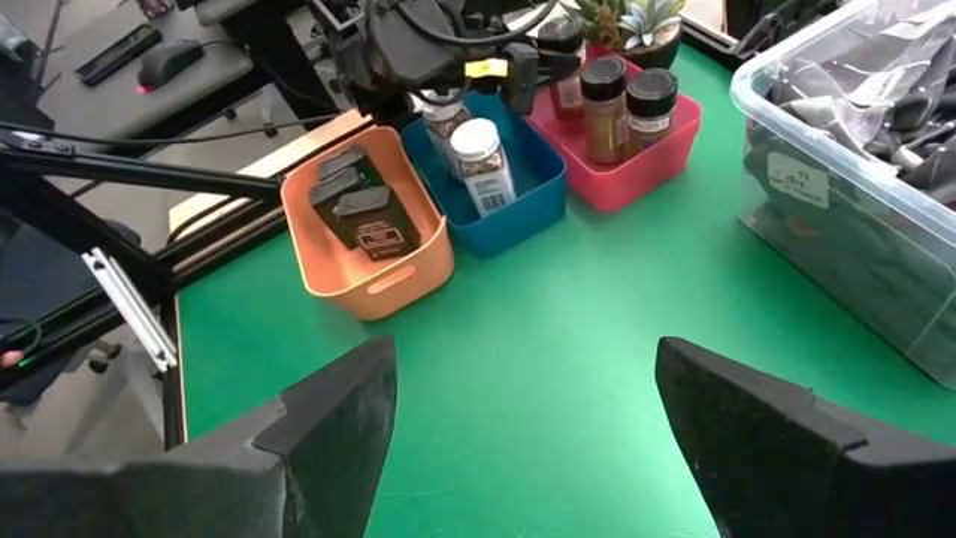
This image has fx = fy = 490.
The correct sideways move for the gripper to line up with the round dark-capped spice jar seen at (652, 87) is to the right.
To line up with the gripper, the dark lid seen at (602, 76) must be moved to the left in this image.
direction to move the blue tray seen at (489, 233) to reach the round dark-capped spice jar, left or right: right
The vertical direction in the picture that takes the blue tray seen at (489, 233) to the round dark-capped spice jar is up.
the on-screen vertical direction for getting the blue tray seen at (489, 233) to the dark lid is up
